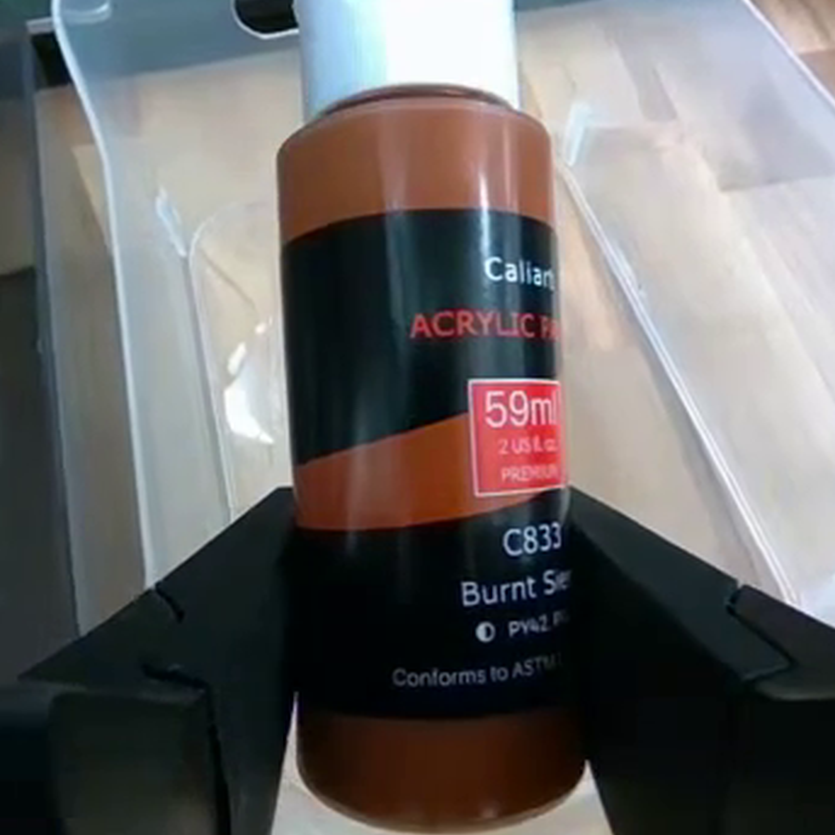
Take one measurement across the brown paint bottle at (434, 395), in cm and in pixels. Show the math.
Actual size ≈ 3.1 cm
Endpoints: (289, 401), (560, 390)
Apparent size = √((560 - 289)² + (401 - 390)²) = 271 px
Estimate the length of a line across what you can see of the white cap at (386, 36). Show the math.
Actual size ≈ 2.5 cm
Endpoints: (301, 41), (512, 29)
Apparent size = √((512 - 301)² + (41 - 29)²) = 211 px
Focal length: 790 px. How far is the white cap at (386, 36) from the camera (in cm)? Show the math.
Depth = focal length × actual size / apparent size = 790 × 2.5 / 211 = 9.4 cm
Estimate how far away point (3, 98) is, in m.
0.188
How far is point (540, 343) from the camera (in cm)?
9.0
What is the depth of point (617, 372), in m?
0.203
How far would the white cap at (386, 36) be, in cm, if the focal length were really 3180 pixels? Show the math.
Depth = focal length × actual size / apparent size = 3180 × 2.5 / 211 = 37.7 cm
